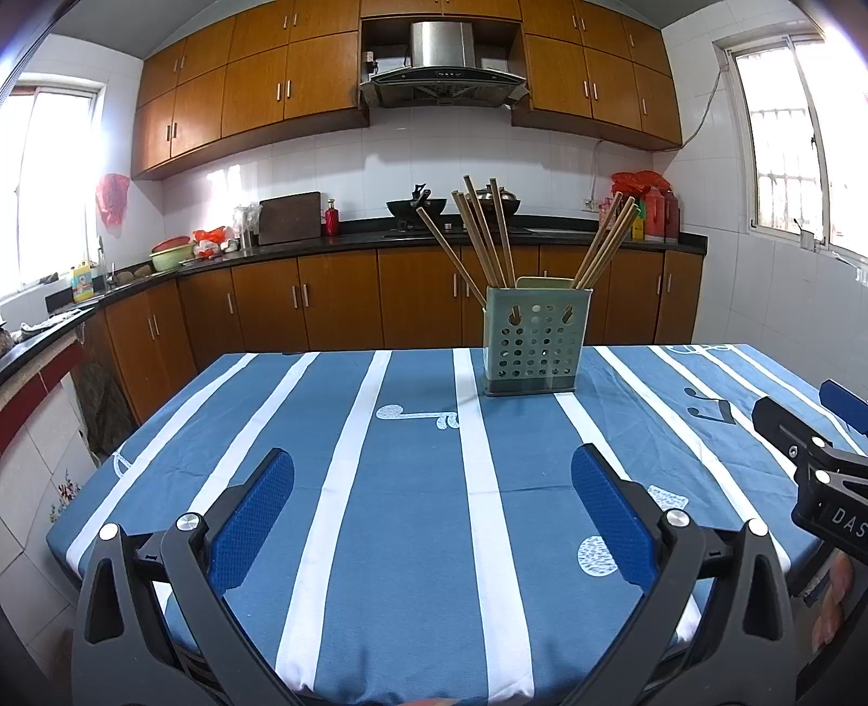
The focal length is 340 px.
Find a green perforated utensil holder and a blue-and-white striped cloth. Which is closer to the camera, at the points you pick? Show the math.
Green perforated utensil holder: at (535, 325), depth ~ 39.3 cm
Blue-and-white striped cloth: at (432, 555), depth ~ 21.5 cm
Comparison: 21.5 < 39.3
Closer to the camera: blue-and-white striped cloth
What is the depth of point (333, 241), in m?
1.563
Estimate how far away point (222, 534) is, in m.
0.064
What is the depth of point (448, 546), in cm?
22.3
